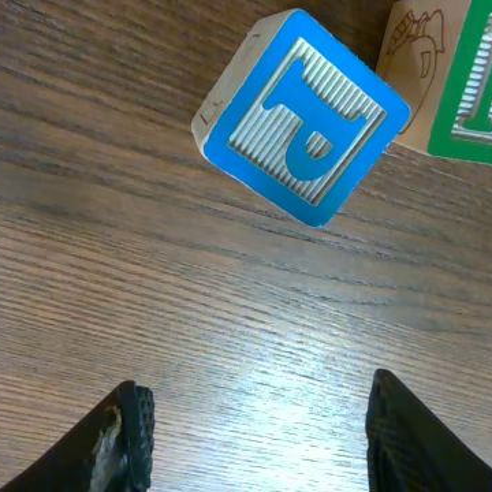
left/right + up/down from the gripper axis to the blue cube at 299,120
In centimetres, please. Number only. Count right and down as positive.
[1, -6]
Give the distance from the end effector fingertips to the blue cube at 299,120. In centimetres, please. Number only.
6
